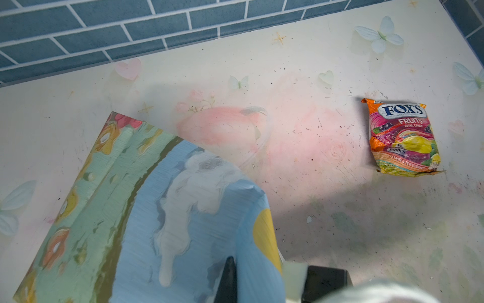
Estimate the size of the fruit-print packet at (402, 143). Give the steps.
True size ≈ 13.7 cm
Opposite edges: (395, 103), (409, 176)
Apparent size = sqrt((409 - 395)^2 + (176 - 103)^2) = 74 px
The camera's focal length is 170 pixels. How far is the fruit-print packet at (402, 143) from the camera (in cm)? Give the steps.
Distance from the camera = focal length * true size / apparent size = 170 * 13.7 / 74 = 31.5 cm
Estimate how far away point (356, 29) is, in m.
0.410
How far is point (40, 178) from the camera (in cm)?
30.0
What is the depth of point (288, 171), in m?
0.327
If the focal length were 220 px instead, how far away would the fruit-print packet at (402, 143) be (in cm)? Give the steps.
Distance from the camera = focal length * true size / apparent size = 220 * 13.7 / 74 = 40.7 cm
